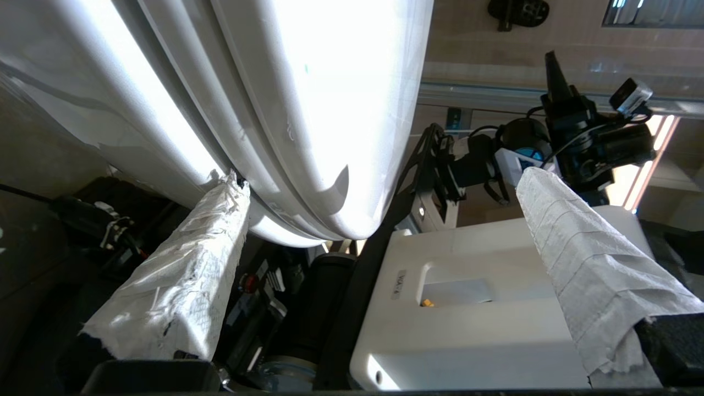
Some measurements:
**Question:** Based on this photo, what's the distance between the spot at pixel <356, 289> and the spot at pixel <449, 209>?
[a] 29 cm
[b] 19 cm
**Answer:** a

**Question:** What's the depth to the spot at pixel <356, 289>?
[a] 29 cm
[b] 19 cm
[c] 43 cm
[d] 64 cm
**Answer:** c

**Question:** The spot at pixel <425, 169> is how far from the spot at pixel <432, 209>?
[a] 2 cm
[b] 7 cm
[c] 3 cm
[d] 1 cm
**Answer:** b

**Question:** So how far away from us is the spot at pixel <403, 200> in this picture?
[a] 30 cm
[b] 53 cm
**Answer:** b

